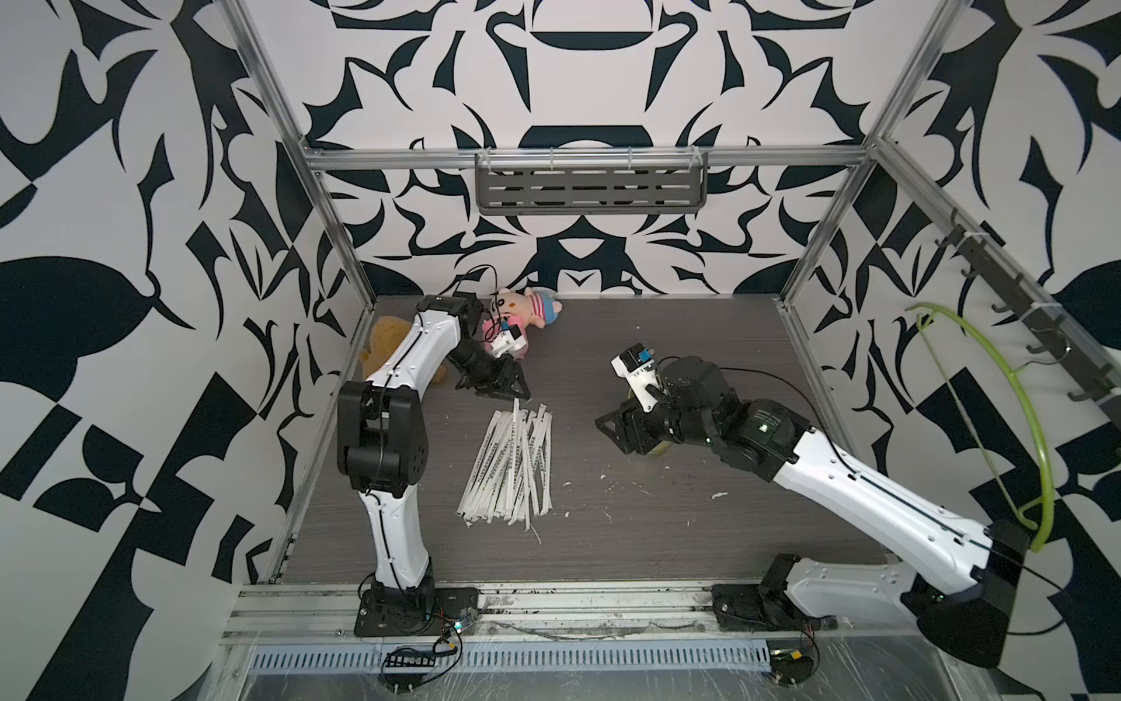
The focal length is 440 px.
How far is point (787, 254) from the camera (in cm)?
117.1
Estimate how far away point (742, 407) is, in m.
0.56
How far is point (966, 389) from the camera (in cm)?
73.0
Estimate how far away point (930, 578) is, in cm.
42.7
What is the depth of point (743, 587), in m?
0.78
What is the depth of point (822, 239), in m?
1.10
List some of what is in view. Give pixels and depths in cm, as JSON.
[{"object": "eleventh wrapped white straw", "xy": [546, 503], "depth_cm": 86.6}, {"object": "aluminium base rail", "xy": [625, 613], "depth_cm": 76.4}, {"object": "green plastic hanger", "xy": [1024, 510], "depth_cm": 61.4}]
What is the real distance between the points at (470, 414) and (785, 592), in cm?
66.8
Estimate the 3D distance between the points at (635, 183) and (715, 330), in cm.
43.4
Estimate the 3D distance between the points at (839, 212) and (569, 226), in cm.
63.4
